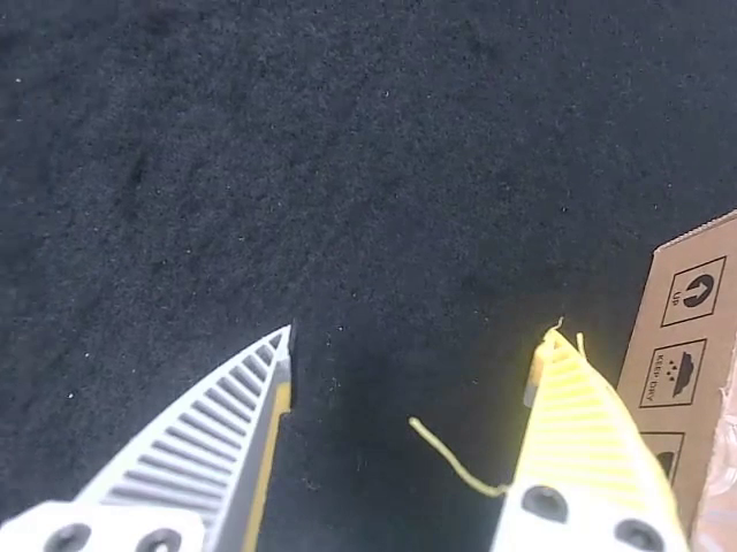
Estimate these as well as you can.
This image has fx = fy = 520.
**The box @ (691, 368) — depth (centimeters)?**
16.9 cm.

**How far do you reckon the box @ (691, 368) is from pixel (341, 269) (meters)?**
0.119 m.

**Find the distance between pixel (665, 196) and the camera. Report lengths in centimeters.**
22.5 cm.

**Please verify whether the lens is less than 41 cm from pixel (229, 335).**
Yes.

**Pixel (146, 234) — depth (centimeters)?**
18.1 cm.

